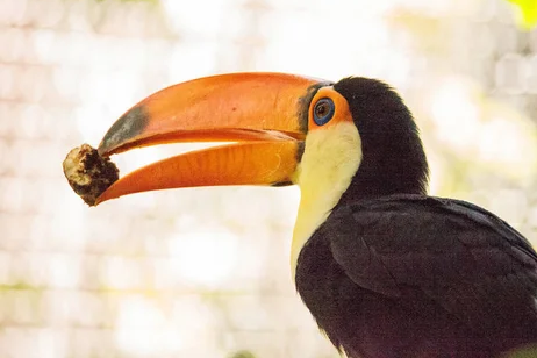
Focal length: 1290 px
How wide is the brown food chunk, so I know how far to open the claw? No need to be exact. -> 4 centimeters.
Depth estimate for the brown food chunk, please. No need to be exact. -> 103 centimeters.
